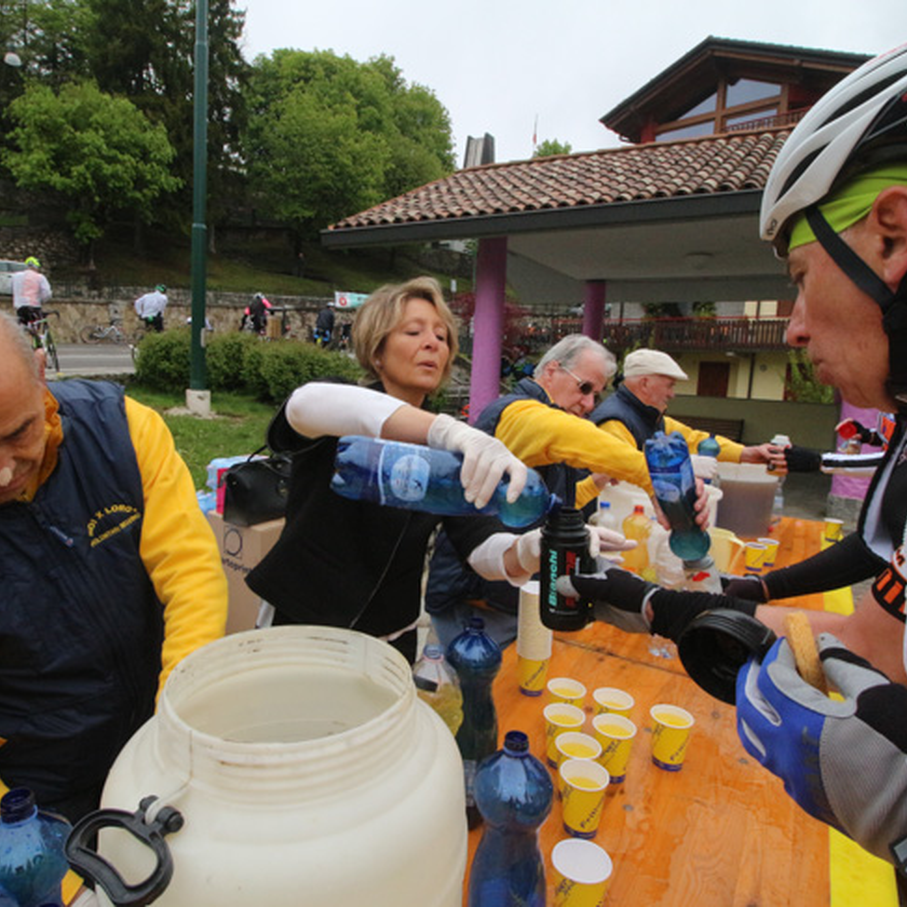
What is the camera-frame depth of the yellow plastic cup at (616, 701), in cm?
195.0
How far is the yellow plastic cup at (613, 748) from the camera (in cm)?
171.4
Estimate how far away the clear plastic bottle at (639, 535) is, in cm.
313.7
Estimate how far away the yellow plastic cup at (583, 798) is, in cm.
149.4
